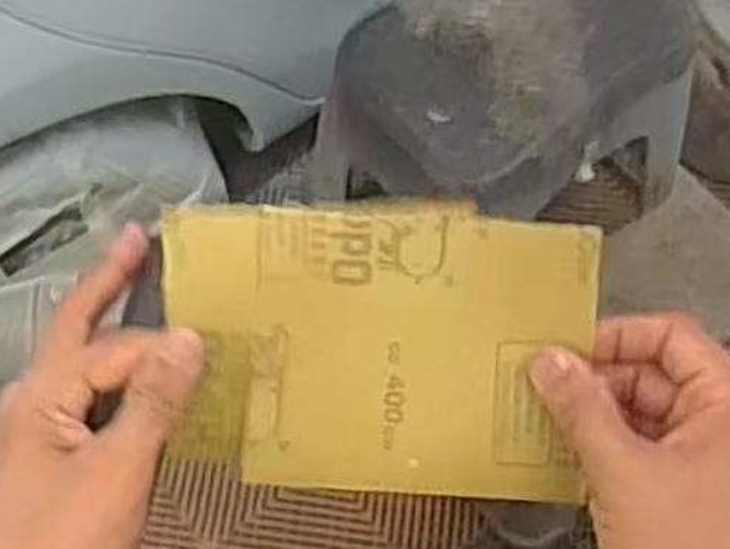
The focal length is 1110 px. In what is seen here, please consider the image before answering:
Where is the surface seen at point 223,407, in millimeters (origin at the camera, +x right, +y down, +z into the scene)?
(-58, 55, 454)

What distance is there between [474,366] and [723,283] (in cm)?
95.6

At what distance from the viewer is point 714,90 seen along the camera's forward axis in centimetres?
148.5

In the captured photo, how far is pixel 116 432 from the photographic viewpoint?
41.7 cm

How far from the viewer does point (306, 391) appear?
1.510ft

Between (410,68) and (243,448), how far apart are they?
2.270 ft

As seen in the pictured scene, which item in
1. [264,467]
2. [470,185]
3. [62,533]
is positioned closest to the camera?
[62,533]

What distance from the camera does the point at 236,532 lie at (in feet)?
4.964

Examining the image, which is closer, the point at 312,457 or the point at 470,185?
the point at 312,457

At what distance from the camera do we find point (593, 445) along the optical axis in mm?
429

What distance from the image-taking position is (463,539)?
4.781ft

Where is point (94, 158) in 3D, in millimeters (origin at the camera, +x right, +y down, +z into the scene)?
(-294, -125, 1188)

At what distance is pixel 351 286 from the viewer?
1.521 ft

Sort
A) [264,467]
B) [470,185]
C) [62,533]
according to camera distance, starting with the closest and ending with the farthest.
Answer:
[62,533] < [264,467] < [470,185]

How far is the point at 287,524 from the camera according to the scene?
4.963ft

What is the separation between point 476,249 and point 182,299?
0.406ft

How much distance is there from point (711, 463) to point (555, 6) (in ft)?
2.503

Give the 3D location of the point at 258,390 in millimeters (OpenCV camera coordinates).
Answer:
(-44, 47, 454)

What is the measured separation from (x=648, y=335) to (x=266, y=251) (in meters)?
0.158

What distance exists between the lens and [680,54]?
1.105 m

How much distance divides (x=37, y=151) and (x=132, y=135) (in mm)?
133

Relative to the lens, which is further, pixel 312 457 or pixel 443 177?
pixel 443 177

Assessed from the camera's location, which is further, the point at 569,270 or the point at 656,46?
the point at 656,46
